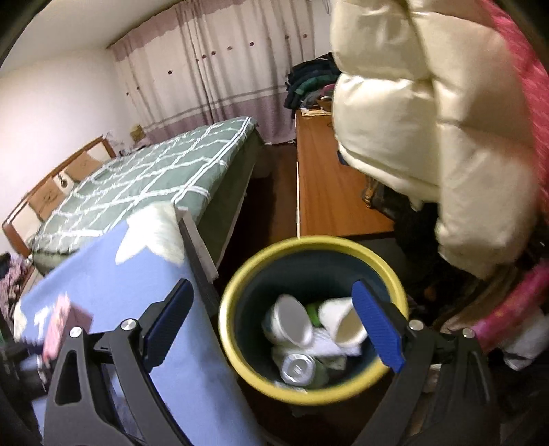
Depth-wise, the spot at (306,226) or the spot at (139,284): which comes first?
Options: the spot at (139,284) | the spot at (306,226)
the spot at (139,284)
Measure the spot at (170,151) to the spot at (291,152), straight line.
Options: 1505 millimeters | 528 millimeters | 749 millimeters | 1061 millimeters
1505 millimeters
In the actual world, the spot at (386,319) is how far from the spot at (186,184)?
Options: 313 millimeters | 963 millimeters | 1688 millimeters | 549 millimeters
963 millimeters
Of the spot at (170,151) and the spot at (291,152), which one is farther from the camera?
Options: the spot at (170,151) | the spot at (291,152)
the spot at (291,152)
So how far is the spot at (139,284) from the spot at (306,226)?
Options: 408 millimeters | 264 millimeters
408 millimeters
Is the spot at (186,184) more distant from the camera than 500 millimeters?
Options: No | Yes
Yes
